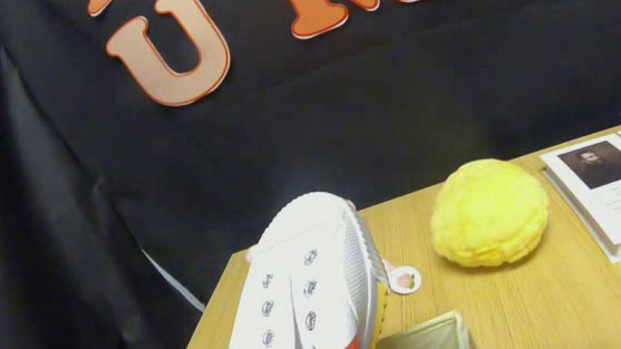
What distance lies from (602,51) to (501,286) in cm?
62.9

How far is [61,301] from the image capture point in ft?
2.234

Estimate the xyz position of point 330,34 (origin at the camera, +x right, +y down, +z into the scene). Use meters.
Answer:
(0.033, -0.319, 0.670)

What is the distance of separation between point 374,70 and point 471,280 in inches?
18.97

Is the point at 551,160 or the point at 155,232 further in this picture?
the point at 155,232

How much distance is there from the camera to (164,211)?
0.921 m

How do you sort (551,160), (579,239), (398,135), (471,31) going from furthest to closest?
(398,135) > (471,31) > (551,160) > (579,239)

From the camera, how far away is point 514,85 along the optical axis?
63.9 cm

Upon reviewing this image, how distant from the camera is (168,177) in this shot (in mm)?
877

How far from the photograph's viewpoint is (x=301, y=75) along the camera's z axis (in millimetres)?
718

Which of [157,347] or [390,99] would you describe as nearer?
[390,99]

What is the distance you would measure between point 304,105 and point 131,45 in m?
0.458

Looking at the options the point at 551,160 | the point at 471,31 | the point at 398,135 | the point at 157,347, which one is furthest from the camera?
the point at 157,347

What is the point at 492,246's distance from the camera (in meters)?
0.373

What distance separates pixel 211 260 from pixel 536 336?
2.811ft

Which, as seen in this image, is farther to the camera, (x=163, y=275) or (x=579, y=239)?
(x=163, y=275)

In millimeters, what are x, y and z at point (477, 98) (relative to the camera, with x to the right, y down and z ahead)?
(328, -187, 670)

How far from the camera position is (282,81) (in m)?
0.730

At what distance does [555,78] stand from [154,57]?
33.84 inches

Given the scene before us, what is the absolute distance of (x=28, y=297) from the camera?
605mm

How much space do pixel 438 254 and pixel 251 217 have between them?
0.517m

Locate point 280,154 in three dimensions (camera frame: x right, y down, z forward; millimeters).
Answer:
(-66, -52, 802)

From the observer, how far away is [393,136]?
0.739m
